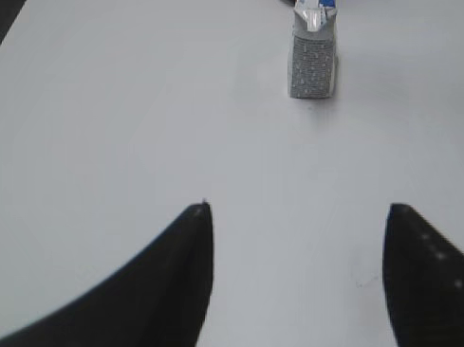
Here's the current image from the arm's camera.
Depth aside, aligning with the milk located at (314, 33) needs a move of 1.5 centimetres to the right and 0.6 centimetres up.
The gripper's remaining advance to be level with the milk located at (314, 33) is 25.8 centimetres.
